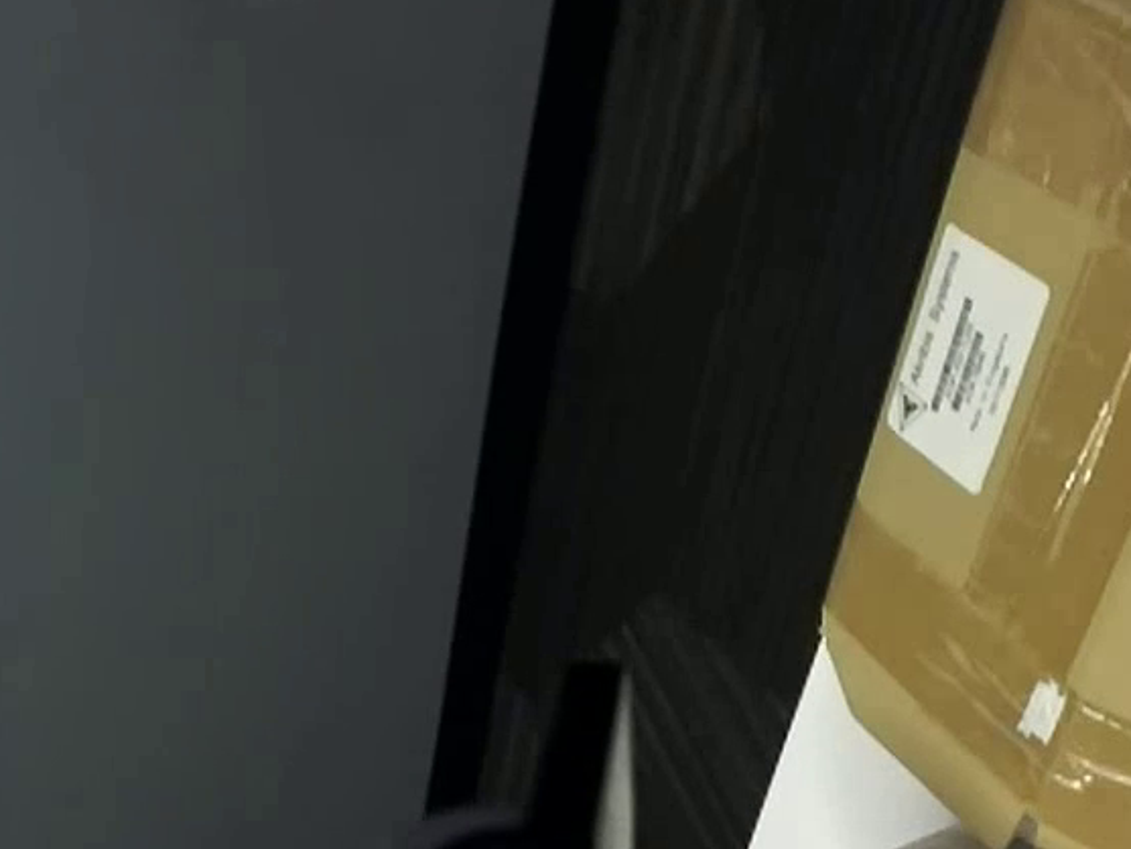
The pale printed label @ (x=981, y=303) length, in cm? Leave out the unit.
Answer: 7.1
